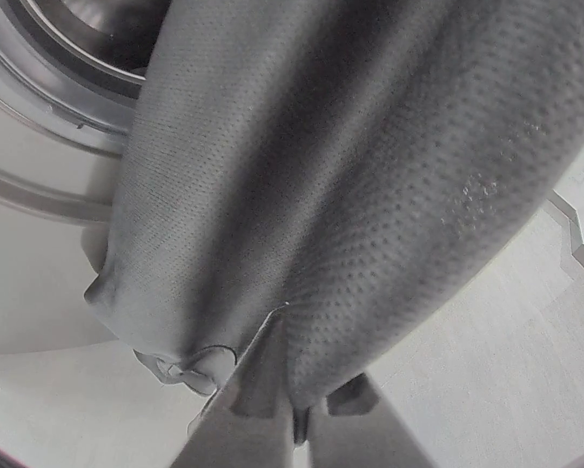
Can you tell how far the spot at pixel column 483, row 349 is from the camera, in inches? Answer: 22.1
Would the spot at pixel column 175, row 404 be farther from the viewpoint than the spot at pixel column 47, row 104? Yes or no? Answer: yes
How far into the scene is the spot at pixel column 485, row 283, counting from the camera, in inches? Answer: 29.2
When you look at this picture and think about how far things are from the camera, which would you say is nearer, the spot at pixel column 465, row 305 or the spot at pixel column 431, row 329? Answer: spot at pixel column 431, row 329
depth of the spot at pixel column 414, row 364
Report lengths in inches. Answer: 19.2
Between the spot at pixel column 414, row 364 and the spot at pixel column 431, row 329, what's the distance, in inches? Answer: 4.1
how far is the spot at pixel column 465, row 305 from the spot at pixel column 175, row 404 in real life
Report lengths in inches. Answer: 25.6
